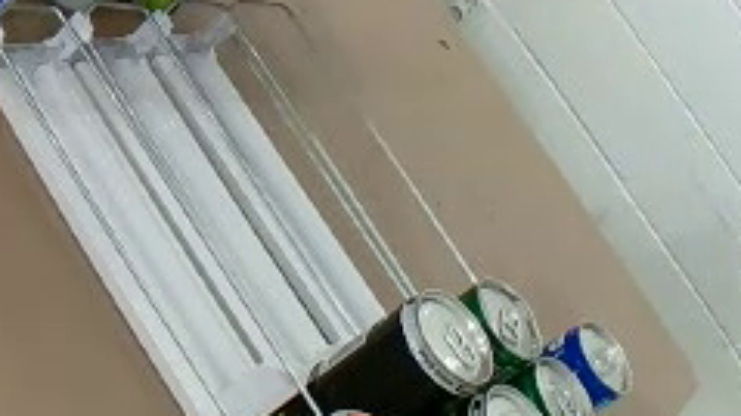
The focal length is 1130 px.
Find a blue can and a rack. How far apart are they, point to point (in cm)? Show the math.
Blue can: at (590, 352), depth ≈ 66.9 cm
Rack: at (224, 228), depth ≈ 68.7 cm
Offset across the image ≈ 23.6 cm
Depth offset = 68.7 - 66.9 = 1.8 cm
Distance = √(offset across the image² + depth offset²) = √(23.6² + 1.8²) = 23.7 cm
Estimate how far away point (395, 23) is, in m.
1.09
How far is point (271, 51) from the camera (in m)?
0.87
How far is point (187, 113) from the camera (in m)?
0.73
